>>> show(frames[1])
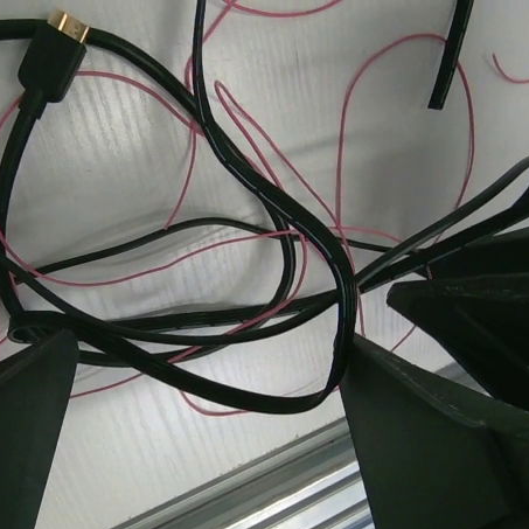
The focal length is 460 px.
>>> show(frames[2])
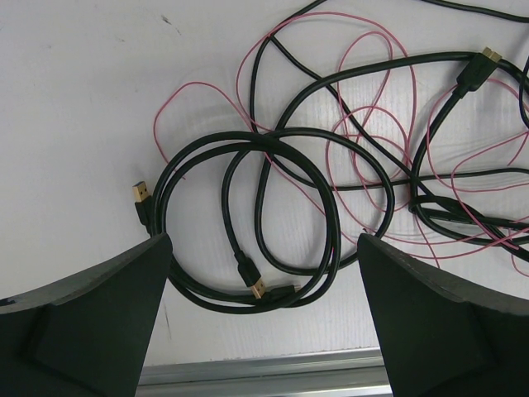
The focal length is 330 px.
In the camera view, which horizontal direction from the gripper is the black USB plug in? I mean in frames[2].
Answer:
Right.
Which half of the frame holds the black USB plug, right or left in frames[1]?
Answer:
Left.
